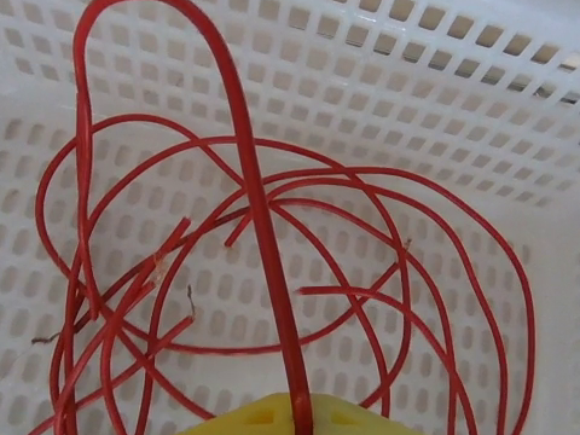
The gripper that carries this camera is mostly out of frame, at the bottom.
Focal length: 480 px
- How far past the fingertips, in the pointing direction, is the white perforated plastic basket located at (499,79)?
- Close to 11.2 cm.
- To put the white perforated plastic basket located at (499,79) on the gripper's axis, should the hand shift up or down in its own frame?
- Move up.
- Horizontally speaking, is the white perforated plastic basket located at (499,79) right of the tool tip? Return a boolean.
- true
